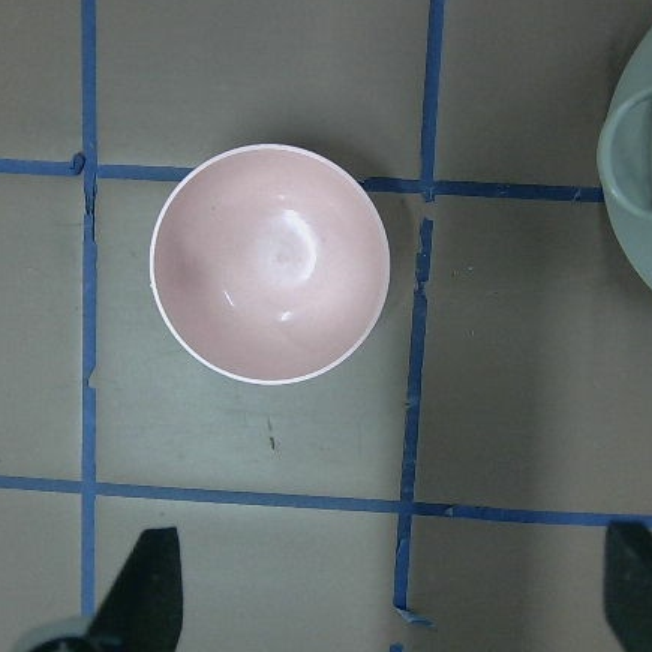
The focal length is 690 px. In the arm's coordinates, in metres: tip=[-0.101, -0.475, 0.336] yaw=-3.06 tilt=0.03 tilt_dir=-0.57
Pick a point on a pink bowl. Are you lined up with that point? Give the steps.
Pink bowl: pixel (272, 264)
Spot straight below the gripper: (367, 330)
Gap right in the image ≈ -0.066 m
Gap up in the image ≈ 0.050 m
Image right, in the arm's axes = (cos(yaw), sin(yaw)) = (cos(-3.06), sin(-3.06)) = (-0.997, -0.082)
Image up, in the arm's axes = (-sin(yaw), cos(yaw)) = (0.082, -0.997)
Move = gap right × image right + gap up × image up = -0.066 × (-0.997, -0.082) + 0.050 × (0.082, -0.997) = (0.070, -0.044) m
Target = tip + move = (-0.101, -0.475) + (0.070, -0.044) = (-0.031, -0.519) m
Length of the move = √(0.070² + (-0.044)²) = 0.083 m
Lined up (within 0.02 m)? 0.083 ≥ 0.02, so no
